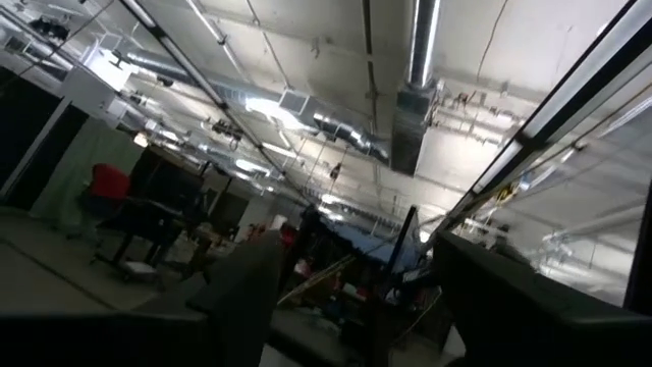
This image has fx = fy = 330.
Roughly how much farther back than point (246, 33) is point (250, 184), in metres? A rough figure will do. Format: JSON
Answer: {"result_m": 1.9}
Roughly how much farther back than point (296, 35) is point (16, 180), in metres? A rough figure will do. Format: JSON
Answer: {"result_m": 1.1}
Roughly how much farther back than point (383, 124) is point (64, 218), in metres? A rough figure will do. Format: JSON
Answer: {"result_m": 0.6}
Is point (324, 103) less than 3 m away from where the picture was taken? Format: JSON
Answer: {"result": false}
Please determine how far apart point (250, 184) and point (324, 103) are. I need it in metres. A rough figure will do. Format: JSON
Answer: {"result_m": 2.0}
